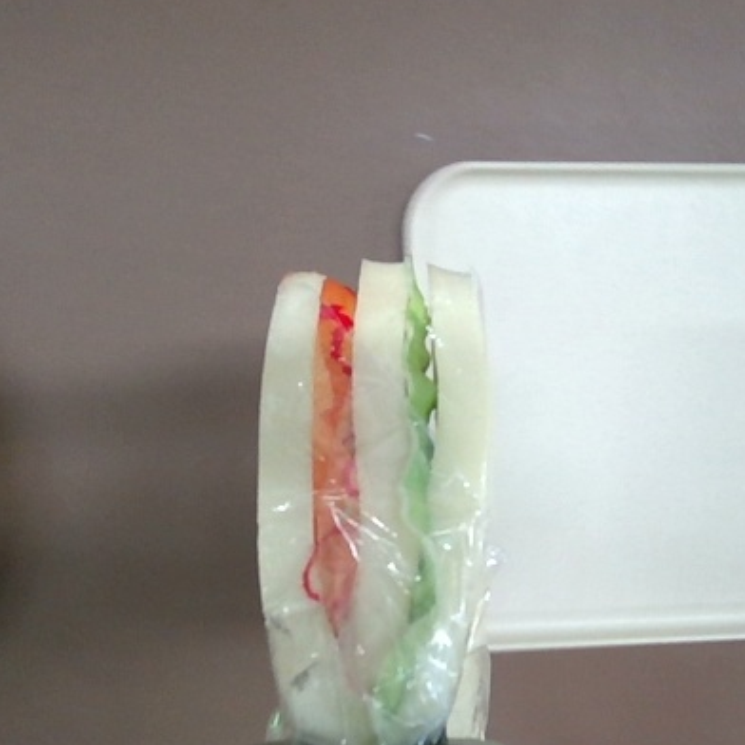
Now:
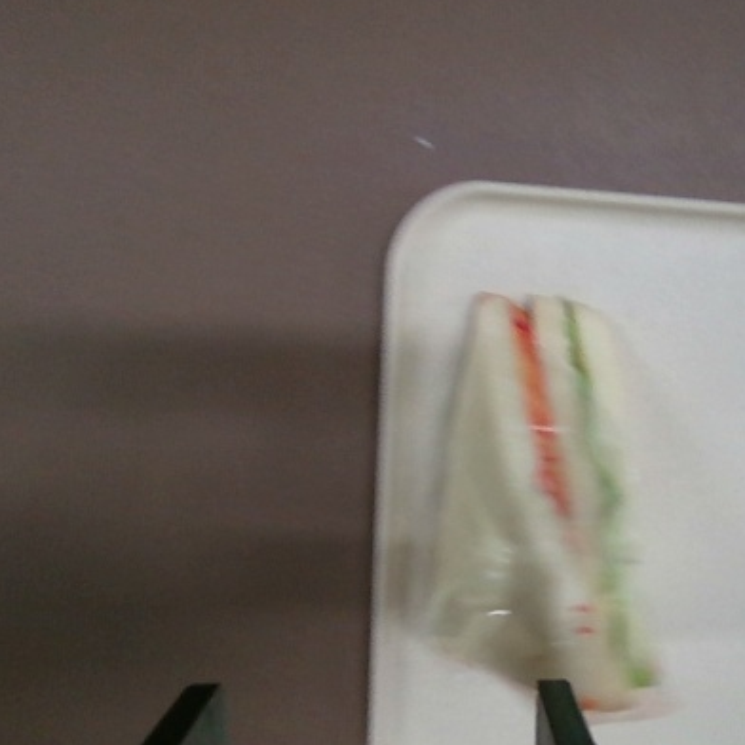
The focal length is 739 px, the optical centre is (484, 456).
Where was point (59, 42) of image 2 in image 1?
[150, 83]
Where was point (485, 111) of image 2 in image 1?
[467, 109]
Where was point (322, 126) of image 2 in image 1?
[348, 129]
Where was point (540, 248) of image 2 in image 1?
[516, 207]
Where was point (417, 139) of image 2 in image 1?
[419, 134]
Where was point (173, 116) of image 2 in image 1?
[237, 131]
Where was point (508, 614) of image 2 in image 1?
moved
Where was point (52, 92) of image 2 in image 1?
[146, 119]
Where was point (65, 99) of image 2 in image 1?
[156, 124]
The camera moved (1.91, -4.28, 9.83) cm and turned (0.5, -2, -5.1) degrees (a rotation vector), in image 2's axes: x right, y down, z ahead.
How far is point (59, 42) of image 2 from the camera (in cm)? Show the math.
Same point in image 1: (150, 83)
Lens distortion: small
Without the rotation = (150, 83) rotated by (-0.5, 2, 5.1) degrees = (215, 70)
Disparity in x = 215 − 59 = 156 px
Pixels from centre = 215 − 484 = -269 px
Depth = (focal length × move right − pixels from centre × move ahead) / disparity = (739 × 1.91 − (-269) × 9.83) / 156 = (1411.49 − (-2644.27)) / 156 = 4055.76 / 156 = 26.0 cm
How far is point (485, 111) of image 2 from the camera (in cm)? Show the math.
Same point in image 1: (467, 109)
Lens distortion: small
Without the rotation = (467, 109) rotated by (-0.5, 2, 5.1) degrees = (523, 118)
Disparity in x = 523 − 485 = 38 px
Pixels from centre = 523 − 484 = 39 px
Depth = (focal length × move right − pixels from centre × move ahead) / disparity = (739 × 1.91 − 39 × 9.83) / 38 = (1411.49 − 383.37) / 38 = 1028.12 / 38 = 27.1 cm
